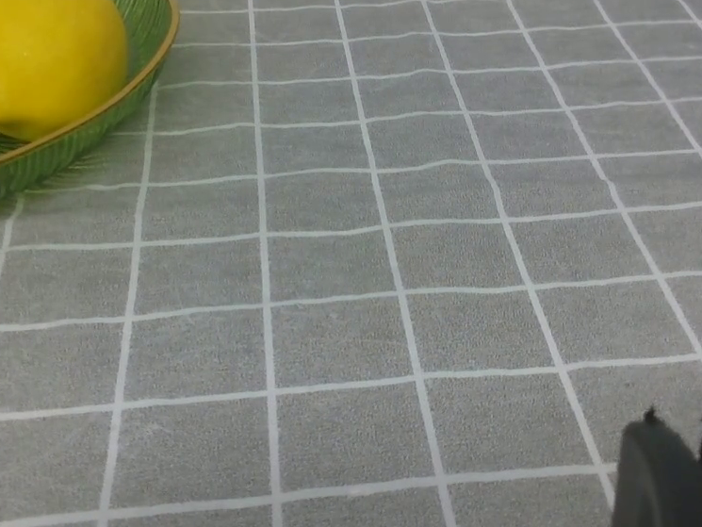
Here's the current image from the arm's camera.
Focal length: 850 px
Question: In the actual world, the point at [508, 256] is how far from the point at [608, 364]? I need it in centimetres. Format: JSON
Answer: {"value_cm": 5.9}

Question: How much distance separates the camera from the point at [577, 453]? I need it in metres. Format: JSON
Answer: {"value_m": 0.256}

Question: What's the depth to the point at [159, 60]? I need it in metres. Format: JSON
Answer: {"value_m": 0.351}

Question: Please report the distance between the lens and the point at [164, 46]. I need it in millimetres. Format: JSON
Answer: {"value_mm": 356}

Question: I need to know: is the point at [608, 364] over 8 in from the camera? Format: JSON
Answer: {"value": true}

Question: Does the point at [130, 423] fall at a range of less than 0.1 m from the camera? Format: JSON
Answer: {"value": false}

